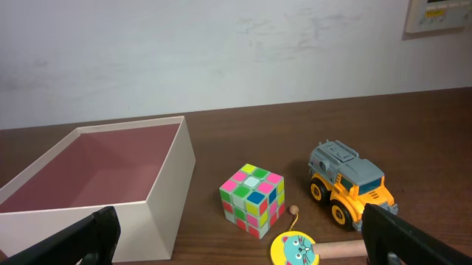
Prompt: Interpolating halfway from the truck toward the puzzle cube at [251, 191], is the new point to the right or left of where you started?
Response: left

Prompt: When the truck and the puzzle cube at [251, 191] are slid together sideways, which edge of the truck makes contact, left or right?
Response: left

